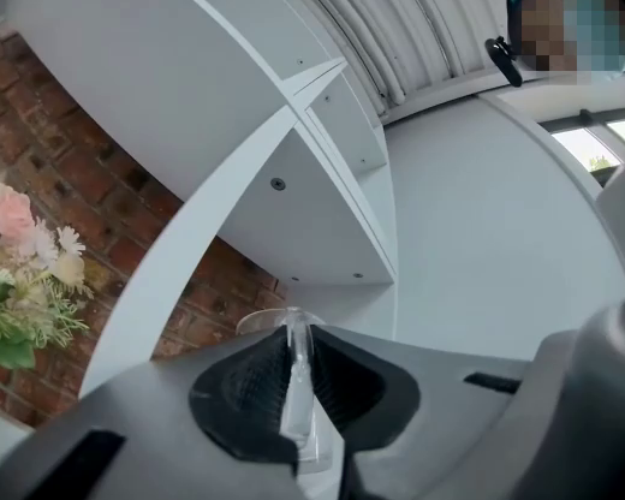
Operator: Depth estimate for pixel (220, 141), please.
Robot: It's about 14.8 cm away.
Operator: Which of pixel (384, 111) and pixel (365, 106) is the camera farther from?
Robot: Pixel (384, 111).
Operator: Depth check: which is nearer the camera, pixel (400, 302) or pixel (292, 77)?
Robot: Pixel (292, 77).
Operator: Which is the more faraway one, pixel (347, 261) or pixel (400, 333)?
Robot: Pixel (400, 333) is more distant.
